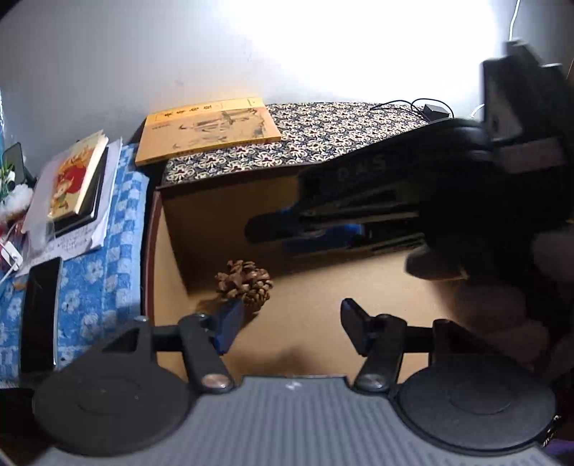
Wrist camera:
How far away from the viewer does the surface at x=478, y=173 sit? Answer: 7.6 centimetres
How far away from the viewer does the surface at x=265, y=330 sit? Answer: 22.4 centimetres
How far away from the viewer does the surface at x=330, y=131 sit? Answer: 46.2 centimetres
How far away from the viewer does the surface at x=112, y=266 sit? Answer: 26.1 centimetres
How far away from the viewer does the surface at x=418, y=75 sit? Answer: 55.1 centimetres
